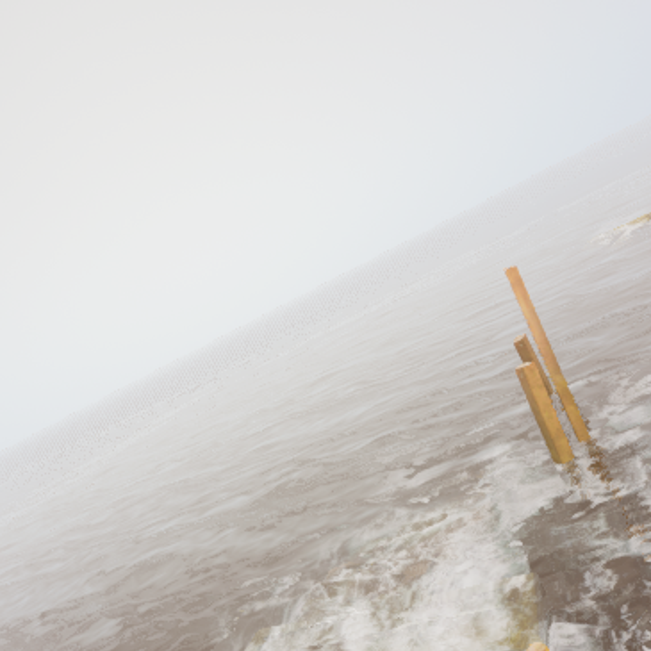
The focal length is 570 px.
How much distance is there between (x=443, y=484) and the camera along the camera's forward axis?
65.2 ft

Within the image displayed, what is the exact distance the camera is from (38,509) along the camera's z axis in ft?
197

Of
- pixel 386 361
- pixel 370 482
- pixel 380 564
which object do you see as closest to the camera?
pixel 380 564

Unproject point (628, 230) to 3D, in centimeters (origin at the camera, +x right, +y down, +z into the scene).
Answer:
(2266, -695, 4682)

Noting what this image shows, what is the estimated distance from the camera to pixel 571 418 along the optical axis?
641 inches

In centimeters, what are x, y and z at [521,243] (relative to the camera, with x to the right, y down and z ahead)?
(2632, -1087, 8273)

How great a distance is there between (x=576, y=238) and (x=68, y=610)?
5681 cm

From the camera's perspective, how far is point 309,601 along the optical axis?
15133 mm

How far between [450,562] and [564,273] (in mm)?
36954

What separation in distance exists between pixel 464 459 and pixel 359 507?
13.7ft

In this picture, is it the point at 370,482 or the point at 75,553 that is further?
the point at 75,553

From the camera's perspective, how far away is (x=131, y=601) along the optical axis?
22113mm

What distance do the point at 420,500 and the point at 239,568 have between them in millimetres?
7149

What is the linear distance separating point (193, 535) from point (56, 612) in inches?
285

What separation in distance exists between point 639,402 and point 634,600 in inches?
370

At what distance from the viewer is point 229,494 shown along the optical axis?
30.5 metres

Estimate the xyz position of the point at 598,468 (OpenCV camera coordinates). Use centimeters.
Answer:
(729, 396, 1633)

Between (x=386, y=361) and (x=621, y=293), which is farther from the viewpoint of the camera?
(x=386, y=361)

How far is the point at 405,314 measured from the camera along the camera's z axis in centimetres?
6880

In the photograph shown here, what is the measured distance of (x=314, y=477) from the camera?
87.9 ft

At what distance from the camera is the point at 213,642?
53.4 ft

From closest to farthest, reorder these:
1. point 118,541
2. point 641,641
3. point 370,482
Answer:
1. point 641,641
2. point 370,482
3. point 118,541

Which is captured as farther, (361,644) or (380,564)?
(380,564)
